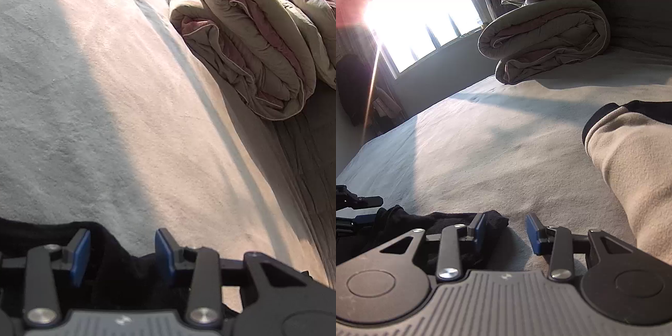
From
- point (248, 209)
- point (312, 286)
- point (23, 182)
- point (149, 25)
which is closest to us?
point (312, 286)

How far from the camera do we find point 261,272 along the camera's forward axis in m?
0.082

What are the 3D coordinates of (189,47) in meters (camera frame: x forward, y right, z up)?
(0.650, 0.062, 0.301)

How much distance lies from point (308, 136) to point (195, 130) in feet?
2.171

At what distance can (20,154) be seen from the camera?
0.495ft

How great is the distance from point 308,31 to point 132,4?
500 millimetres

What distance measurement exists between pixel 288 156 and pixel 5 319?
2.964ft

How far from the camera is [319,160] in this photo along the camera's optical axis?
810 mm

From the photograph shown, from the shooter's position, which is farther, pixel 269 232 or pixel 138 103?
pixel 269 232

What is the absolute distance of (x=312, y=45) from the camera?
26.73 inches

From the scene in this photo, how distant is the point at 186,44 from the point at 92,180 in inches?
21.99

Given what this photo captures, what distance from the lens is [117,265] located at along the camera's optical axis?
0.152 m

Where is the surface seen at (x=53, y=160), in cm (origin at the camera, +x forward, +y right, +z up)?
(17.1, -7.5, 0.5)

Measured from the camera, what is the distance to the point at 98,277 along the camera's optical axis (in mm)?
142

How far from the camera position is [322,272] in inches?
23.37

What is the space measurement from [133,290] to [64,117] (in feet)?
0.436

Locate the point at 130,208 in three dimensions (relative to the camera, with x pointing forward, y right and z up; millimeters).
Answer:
(208, -28, -31)

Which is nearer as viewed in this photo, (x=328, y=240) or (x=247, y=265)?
(x=247, y=265)

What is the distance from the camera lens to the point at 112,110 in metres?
0.251

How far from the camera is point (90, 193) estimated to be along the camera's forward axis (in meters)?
0.183

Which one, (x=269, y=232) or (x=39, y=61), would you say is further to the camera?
(x=269, y=232)

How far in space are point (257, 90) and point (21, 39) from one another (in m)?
0.732

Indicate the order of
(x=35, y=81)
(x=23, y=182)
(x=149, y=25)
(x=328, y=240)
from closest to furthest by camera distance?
(x=23, y=182) < (x=35, y=81) < (x=149, y=25) < (x=328, y=240)
